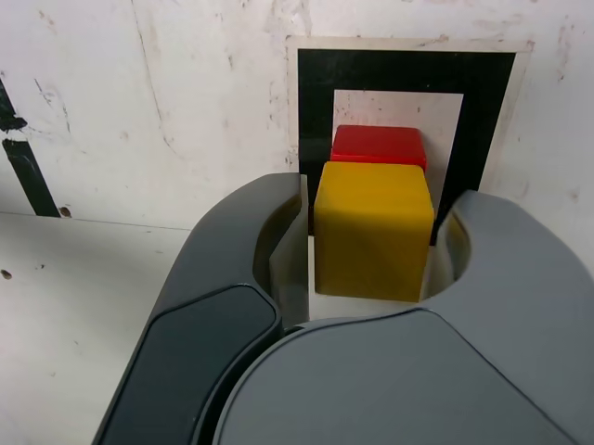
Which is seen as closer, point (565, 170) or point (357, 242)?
point (357, 242)

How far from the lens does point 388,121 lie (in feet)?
0.601

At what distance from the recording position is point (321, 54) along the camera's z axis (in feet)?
0.560

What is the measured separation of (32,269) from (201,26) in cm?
24.1

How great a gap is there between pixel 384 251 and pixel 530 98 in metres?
0.116

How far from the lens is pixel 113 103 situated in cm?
20.1

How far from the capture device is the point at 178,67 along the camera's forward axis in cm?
18.5

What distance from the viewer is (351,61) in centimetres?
17.1

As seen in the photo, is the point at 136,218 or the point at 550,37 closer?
the point at 550,37

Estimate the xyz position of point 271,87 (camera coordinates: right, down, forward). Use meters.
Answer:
(-0.011, -0.069, 0.183)

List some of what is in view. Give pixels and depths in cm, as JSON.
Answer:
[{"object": "yellow cube", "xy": [373, 231], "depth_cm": 11.5}]

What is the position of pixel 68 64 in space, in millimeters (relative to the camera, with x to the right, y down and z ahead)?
(-122, -86, 193)

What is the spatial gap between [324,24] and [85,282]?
258 mm

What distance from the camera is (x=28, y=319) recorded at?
0.326 meters

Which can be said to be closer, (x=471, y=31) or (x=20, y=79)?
(x=471, y=31)

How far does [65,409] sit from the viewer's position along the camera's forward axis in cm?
41.0

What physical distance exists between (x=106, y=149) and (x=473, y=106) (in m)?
0.206

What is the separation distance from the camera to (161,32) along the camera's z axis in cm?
17.7
